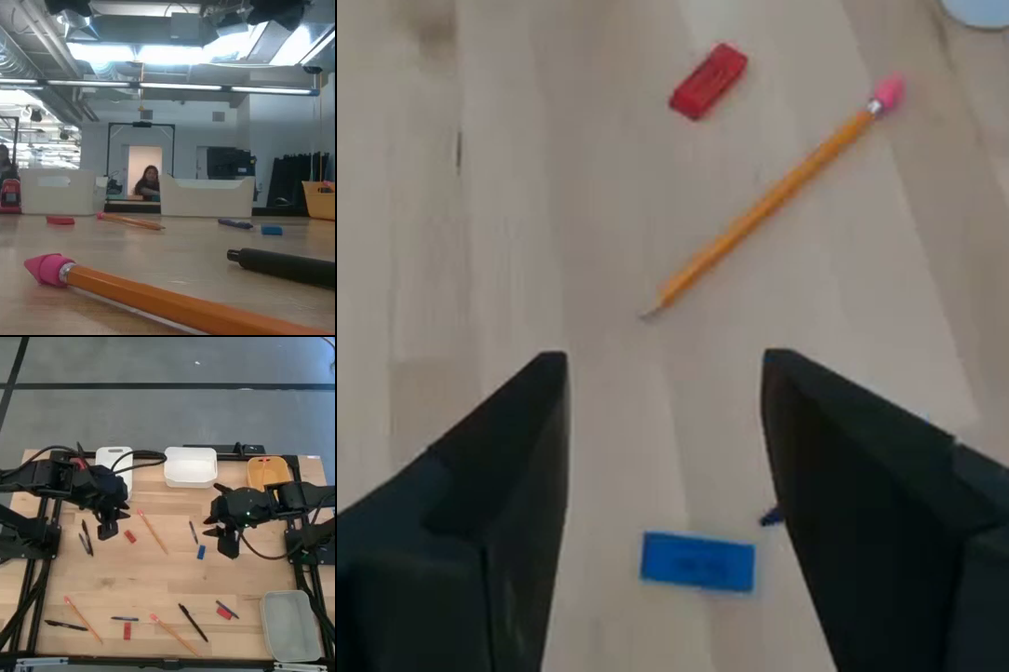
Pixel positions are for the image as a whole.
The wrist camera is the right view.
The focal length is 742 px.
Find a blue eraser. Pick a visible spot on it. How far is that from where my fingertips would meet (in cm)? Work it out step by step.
Where the fingertips would meet: pixel (674, 385), depth ≈ 10.9 cm
Blue eraser: pixel (697, 558), depth ≈ 32.9 cm
Ahead = object depth - fingertip depth = 32.9 - 10.9 = 22.0 cm
Right of the fingertips ≈ 3.2 cm
Down from the fingertips ≈ 11.5 cm
Total distance = √(ahead² + right² + down²) = √(22.0² + 3.2² + 11.5²) = 25.0 cm
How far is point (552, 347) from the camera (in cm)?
38.1
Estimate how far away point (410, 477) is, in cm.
6.8
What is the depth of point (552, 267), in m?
0.399
